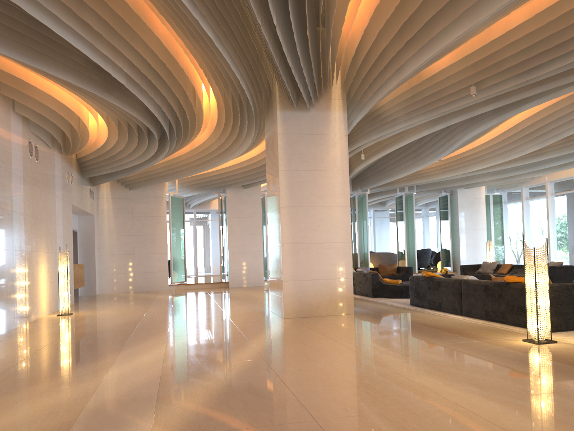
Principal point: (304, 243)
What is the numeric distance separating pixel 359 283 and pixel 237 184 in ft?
22.0

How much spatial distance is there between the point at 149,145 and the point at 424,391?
9.92 m

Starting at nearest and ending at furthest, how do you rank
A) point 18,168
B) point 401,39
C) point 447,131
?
point 401,39
point 18,168
point 447,131

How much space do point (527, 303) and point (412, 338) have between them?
1.36 meters

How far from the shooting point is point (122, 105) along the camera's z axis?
26.2 feet

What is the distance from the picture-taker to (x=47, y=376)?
4610mm

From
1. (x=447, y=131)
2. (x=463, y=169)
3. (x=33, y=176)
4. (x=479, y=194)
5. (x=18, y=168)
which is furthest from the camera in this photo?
(x=479, y=194)

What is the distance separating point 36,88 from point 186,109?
2.51 metres

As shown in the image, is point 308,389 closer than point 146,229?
Yes

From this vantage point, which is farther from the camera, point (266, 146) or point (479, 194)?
point (479, 194)

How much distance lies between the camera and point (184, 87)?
8.12 m

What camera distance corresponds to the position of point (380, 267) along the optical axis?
1603 centimetres

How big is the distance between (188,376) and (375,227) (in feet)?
77.1

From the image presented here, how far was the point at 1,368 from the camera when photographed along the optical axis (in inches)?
198

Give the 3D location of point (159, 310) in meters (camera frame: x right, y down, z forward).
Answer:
(-3.03, 1.39, 10.41)

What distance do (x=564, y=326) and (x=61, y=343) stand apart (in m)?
6.37

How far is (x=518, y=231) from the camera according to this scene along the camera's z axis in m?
20.5

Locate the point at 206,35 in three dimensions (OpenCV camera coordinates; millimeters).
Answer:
(-1144, -2427, 5791)

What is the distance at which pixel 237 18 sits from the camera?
599 cm

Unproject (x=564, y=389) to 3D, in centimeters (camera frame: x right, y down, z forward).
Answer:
(190, 106, 363)

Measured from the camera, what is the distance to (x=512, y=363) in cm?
450

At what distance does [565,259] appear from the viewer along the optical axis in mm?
18017

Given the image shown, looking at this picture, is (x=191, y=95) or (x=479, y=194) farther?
(x=479, y=194)
